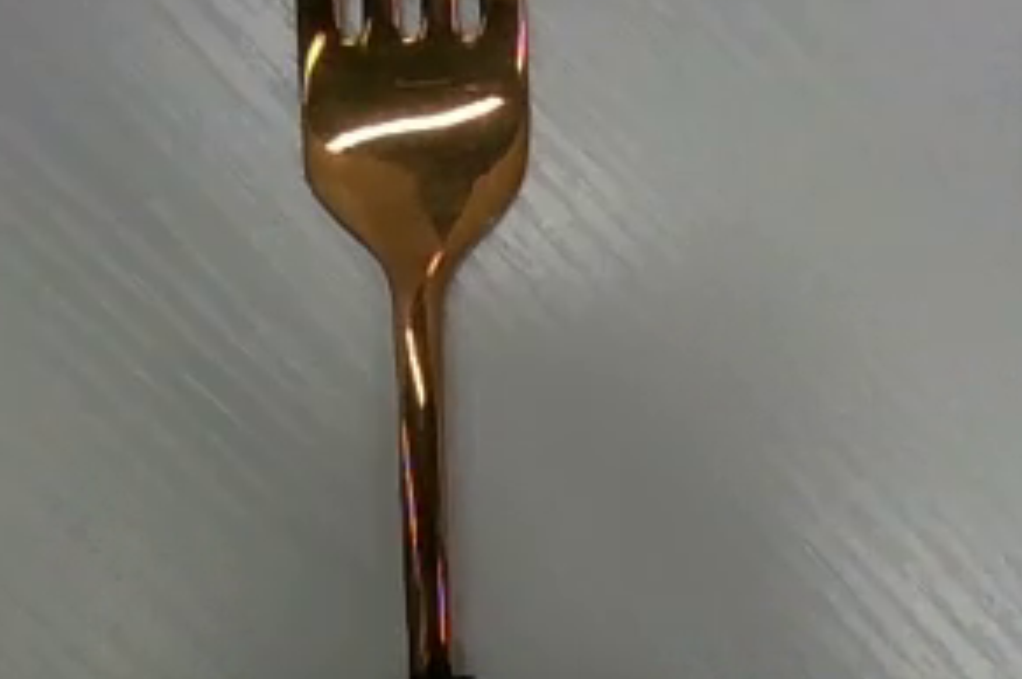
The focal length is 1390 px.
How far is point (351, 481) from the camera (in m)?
0.148
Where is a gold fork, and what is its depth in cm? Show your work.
Location: (414, 106)
Edge pixels: (312, 191), (518, 180)
Size in the image = √((518 - 312)² + (191 - 180)²) = 206 px
Physical size ≈ 2.1 cm
Depth = focal length · physical size / size in the image = 1390 · 2.1 / 206 = 14.2 cm
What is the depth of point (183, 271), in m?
0.147
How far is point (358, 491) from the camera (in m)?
0.149
